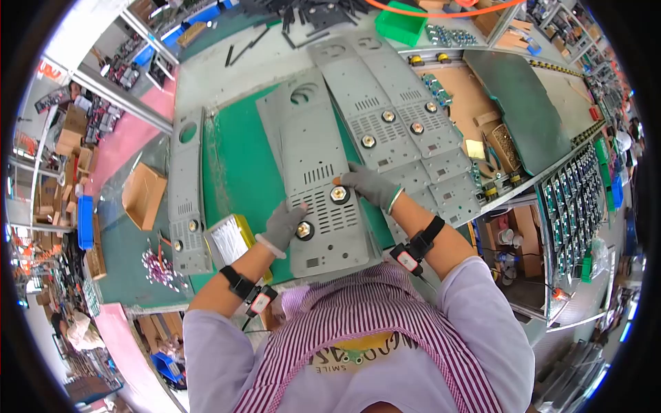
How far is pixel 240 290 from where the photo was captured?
310 mm

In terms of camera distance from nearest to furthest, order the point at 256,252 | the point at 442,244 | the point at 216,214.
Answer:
the point at 442,244 → the point at 256,252 → the point at 216,214

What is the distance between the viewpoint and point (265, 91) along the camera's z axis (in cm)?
60.9

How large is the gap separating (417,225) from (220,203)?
0.539 meters

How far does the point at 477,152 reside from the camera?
613 mm

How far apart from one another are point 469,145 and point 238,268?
78.9cm

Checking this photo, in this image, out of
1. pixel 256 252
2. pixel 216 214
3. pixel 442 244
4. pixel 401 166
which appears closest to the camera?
pixel 442 244

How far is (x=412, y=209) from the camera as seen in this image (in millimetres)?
340

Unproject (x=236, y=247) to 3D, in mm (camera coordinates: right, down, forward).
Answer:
(-257, 123, 541)

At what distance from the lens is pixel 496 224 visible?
1.106 m

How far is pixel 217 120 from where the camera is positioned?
24.34 inches

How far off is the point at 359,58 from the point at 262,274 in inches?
26.26

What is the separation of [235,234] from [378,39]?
812mm

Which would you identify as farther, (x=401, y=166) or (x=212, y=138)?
(x=212, y=138)

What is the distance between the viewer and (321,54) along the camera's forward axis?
598 millimetres

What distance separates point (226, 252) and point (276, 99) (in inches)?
18.77

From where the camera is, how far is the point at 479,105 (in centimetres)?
61.9

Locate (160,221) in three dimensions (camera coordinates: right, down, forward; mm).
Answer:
(-611, 67, 584)

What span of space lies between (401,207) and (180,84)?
3.363 ft

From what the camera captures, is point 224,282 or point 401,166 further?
point 401,166

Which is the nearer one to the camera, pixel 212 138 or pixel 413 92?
pixel 413 92

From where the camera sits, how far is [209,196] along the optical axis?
58.8 cm

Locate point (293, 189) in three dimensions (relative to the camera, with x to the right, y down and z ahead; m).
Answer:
(-0.076, -0.030, 0.447)
